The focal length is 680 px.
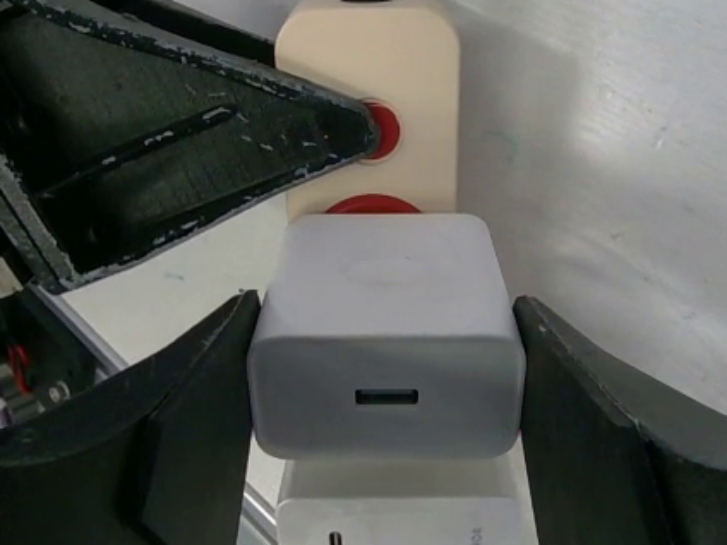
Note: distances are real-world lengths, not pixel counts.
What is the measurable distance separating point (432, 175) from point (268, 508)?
0.768 ft

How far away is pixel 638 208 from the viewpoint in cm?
18.8

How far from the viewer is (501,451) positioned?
137mm

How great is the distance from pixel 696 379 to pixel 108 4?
0.20 metres

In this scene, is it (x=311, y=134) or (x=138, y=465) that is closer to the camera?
(x=138, y=465)

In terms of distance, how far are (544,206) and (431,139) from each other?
0.174 ft

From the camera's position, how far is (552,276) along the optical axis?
212 millimetres

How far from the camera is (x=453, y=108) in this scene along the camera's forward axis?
17.0 centimetres

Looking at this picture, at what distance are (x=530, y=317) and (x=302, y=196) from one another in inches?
3.00

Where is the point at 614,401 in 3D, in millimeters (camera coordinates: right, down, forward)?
(33, 17, 88)

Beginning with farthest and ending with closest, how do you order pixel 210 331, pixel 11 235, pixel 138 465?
pixel 11 235 > pixel 210 331 > pixel 138 465

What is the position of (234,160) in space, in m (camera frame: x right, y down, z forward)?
(-0.032, -0.028, 0.166)

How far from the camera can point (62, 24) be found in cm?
14.4

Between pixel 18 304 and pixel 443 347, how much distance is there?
0.40m

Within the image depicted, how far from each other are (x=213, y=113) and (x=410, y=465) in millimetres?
96

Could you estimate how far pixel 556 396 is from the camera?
10.8 centimetres

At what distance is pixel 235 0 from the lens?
261 mm

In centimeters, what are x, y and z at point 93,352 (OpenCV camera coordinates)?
(-16.2, 4.7, 41.5)

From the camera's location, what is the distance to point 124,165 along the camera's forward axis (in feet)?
0.54

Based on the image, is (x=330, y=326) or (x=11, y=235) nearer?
(x=330, y=326)

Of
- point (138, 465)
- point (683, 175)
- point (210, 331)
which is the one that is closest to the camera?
point (138, 465)

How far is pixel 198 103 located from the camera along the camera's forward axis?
0.16 metres

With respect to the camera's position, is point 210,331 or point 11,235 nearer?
point 210,331
